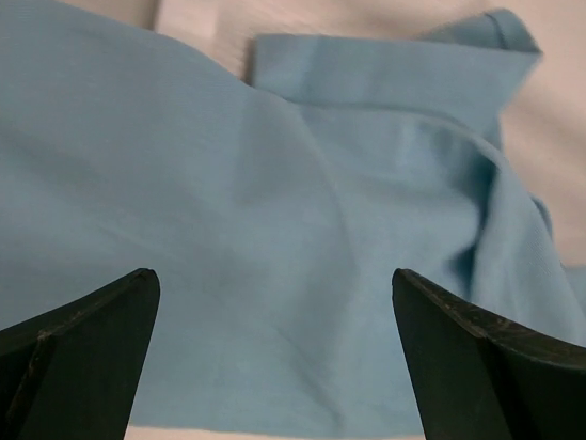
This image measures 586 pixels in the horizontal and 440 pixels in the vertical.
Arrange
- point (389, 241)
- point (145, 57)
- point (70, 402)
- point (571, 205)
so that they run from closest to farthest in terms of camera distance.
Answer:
point (70, 402), point (145, 57), point (389, 241), point (571, 205)

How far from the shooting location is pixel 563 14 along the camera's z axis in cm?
31.0

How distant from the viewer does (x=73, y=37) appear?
211 millimetres

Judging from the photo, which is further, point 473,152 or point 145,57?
point 473,152

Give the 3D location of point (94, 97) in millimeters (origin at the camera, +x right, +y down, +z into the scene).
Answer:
(-104, -64, 219)

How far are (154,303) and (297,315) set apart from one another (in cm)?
14.2

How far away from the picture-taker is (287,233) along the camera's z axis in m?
0.25

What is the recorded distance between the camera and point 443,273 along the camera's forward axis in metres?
0.27

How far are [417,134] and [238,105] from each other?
0.11 metres

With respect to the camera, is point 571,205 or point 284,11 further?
point 571,205

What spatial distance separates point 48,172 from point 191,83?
0.09m

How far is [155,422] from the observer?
0.854 feet

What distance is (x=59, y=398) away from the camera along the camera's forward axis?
0.09 metres

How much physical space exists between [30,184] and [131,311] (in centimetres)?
13.7

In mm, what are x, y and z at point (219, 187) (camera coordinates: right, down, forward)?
(-42, -19, 240)

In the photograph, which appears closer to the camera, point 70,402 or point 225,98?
point 70,402

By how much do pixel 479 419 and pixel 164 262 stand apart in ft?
0.66

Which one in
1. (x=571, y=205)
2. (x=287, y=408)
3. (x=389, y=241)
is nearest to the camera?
(x=389, y=241)

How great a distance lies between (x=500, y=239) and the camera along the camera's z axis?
26.8 cm

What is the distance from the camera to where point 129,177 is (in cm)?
23.2

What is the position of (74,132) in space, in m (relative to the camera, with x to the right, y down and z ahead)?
(-0.116, -0.046, 0.220)

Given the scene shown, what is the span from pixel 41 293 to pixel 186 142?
11.5cm

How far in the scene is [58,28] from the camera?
0.21 m
